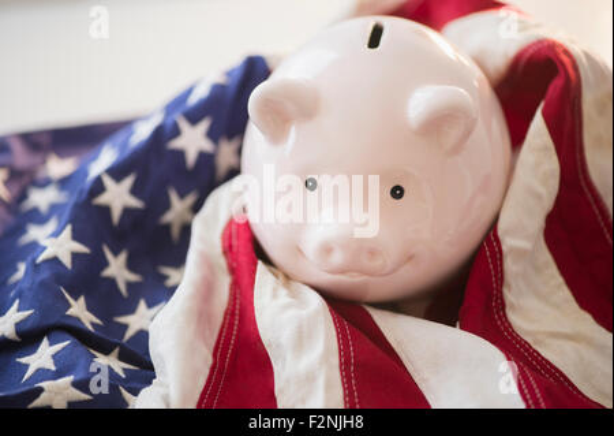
Find the true width of the piggy bank at (373,161). I'd say 14.5cm.
Work out how far the piggy bank at (373,161) is from the camera's viewpoint. Its depth is about 50.9cm.
